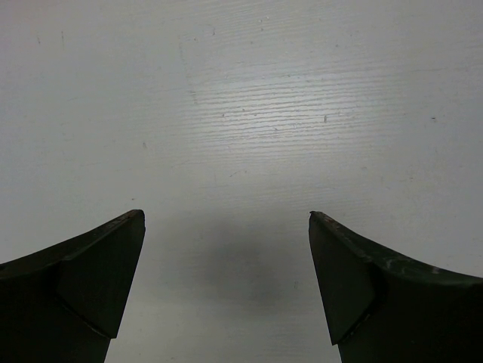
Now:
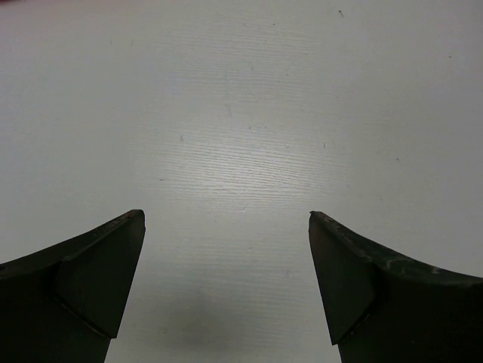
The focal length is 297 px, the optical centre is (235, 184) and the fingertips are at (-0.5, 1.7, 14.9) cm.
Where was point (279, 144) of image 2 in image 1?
[264, 129]
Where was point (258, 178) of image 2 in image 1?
[245, 177]
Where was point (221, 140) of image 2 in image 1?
[191, 138]
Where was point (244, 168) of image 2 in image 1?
[226, 168]
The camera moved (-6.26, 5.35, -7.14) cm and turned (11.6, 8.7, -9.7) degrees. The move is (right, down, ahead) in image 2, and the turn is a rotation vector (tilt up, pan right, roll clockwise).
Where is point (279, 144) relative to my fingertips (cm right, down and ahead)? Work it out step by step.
Match in image 1: (264, 129)
Lens distortion: small
Corrected for the turn = (264, 129) rotated by (-11.6, -8.7, 9.7) degrees = (222, 191)
Shift in x = 222 - 279 = -57 px
Pixels from centre = 222 - 235 = -13 px
Depth = (focal length · move right - pixels from centre · move ahead) / shift = (297 · (-6.26) - (-13) · (-7.14)) / (-57) = (-1859.22 - 92.82) / (-57) = -1952.04 / (-57) = 34.2 cm
Right of the camera = (x - centre x) · depth / focal length = (279 - 235) · 34.2 / 297 = 5.1 cm
Down from the camera = (y - centre y) · depth / focal length = (144 - 184) · 34.2 / 297 = -4.6 cm
Offset = (right, down, depth) - fingertips = (5.1, -4.6, 34.2) - (-0.5, 1.7, 14.9) = (5.6, -6.3, 19.3) cm
Between the fingers? no
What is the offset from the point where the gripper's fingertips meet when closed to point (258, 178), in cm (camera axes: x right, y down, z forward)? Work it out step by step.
Match in image 1: (245, 177)
Lens distortion: small
Corrected for the turn = (245, 177) rotated by (-11.6, -8.7, 9.7) degrees = (195, 236)
Shift in x = 195 - 258 = -63 px
Pixels from centre = 195 - 235 = -40 px
Depth = (focal length · move right - pixels from centre · move ahead) / shift = (297 · (-6.26) - (-40) · (-7.14)) / (-63) = (-1859.22 - 285.6) / (-63) = -2144.82 / (-63) = 34.0 cm
Right of the camera = (x - centre x) · depth / focal length = (258 - 235) · 34.0 / 297 = 2.6 cm
Down from the camera = (y - centre y) · depth / focal length = (178 - 184) · 34.0 / 297 = -0.7 cm
Offset = (right, down, depth) - fingertips = (2.6, -0.7, 34.0) - (-0.5, 1.7, 14.9) = (3.1, -2.4, 19.1) cm
Between the fingers? no
